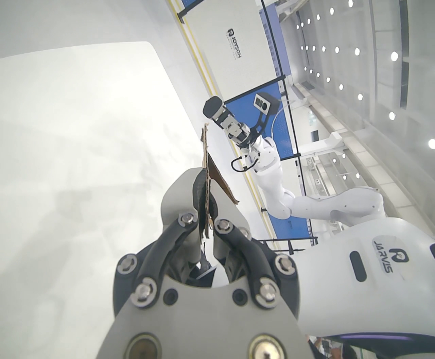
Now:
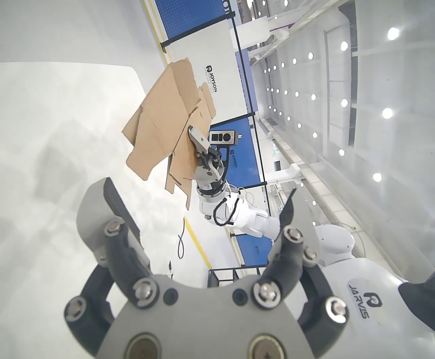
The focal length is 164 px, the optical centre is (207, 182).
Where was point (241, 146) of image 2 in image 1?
hidden
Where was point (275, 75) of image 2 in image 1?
[309, 31]
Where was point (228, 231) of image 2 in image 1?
[259, 206]
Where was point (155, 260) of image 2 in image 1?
hidden
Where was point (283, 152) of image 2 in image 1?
[321, 120]
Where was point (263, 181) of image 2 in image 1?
[296, 152]
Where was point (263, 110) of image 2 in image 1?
[298, 73]
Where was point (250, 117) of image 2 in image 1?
[280, 83]
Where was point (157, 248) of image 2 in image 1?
hidden
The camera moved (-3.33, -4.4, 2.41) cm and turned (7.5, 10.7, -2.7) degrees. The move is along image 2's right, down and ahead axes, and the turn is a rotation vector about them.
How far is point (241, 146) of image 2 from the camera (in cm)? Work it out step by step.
Match in image 1: hidden, so can't triangulate
Depth ≈ 308.2 cm
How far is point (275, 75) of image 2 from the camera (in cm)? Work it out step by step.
Match in image 1: (309, 31)
Lens distortion: too large to triangulate
Depth ≈ 579.8 cm
